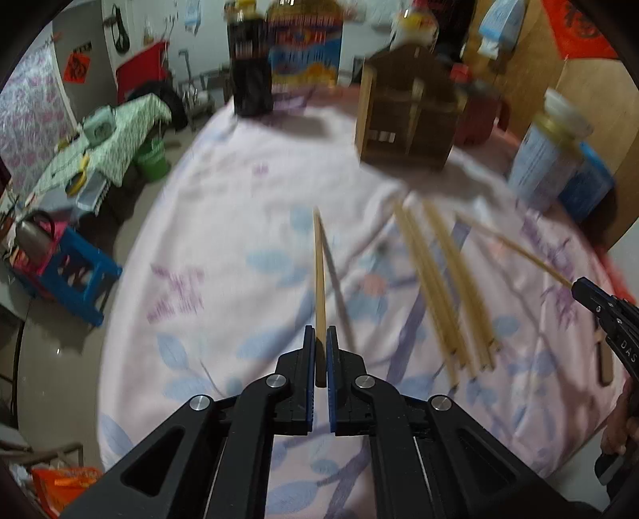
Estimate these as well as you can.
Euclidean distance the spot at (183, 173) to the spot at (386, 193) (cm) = 29.3
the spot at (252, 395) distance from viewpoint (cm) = 6.5
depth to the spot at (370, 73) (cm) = 22.8
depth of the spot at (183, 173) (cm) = 30.3
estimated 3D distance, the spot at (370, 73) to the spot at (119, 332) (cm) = 41.3
